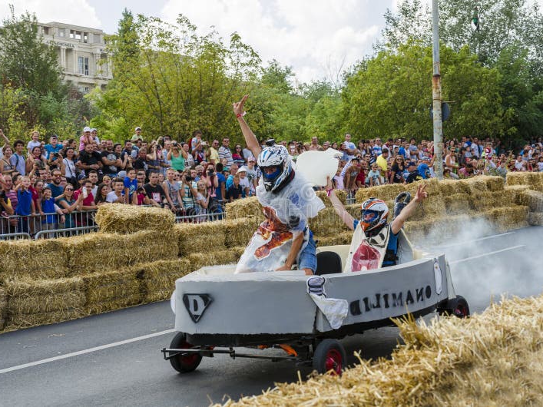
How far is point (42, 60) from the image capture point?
218 ft

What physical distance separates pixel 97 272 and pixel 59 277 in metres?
0.66

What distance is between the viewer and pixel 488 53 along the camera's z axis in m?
58.9

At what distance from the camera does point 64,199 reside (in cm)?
1405

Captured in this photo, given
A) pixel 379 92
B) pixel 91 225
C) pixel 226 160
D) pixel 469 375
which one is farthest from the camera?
pixel 379 92

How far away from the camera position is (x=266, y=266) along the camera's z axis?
7051 millimetres

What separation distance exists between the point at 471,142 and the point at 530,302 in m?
30.0

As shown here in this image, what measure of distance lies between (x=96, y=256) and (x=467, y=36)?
53.0 metres

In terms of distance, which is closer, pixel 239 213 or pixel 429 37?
pixel 239 213

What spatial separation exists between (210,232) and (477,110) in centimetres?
3431

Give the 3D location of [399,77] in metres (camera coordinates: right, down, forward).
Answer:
(7.71, -7.55, 44.45)

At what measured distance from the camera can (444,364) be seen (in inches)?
165

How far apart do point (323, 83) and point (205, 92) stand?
3755 cm

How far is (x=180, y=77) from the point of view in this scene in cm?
3220

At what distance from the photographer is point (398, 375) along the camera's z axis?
13.2ft

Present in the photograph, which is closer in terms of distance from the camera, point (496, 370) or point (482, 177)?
point (496, 370)

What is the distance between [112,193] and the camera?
14.7 metres

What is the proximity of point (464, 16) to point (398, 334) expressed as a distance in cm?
5558

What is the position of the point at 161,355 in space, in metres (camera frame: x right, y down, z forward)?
(-1.21, 1.68, 8.12)

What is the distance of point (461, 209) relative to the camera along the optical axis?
21.7m

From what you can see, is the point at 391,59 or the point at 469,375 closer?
the point at 469,375

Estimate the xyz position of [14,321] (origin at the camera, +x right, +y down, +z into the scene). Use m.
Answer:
(-3.63, 1.67, 10.40)

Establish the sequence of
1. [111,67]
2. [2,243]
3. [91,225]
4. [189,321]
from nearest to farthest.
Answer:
[189,321]
[2,243]
[91,225]
[111,67]
